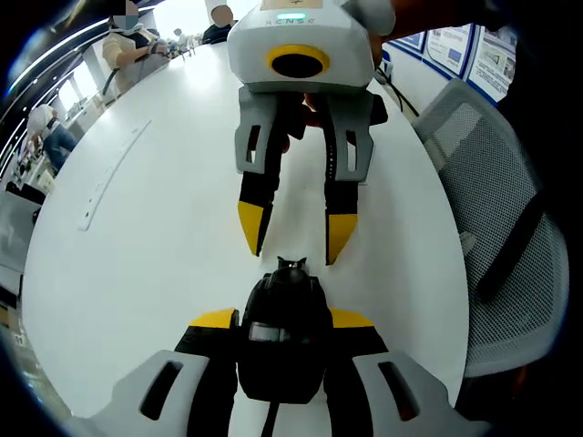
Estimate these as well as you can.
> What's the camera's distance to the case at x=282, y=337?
Somewhere near 7.5 centimetres.
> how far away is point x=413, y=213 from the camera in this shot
Depth: 19.9 centimetres.
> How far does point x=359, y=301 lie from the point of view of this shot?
Looks like 16.0 centimetres.
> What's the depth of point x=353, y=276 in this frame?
17.2 centimetres or so.
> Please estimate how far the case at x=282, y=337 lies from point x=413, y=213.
Approximately 20.9 centimetres.
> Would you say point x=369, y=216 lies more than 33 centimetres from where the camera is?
No
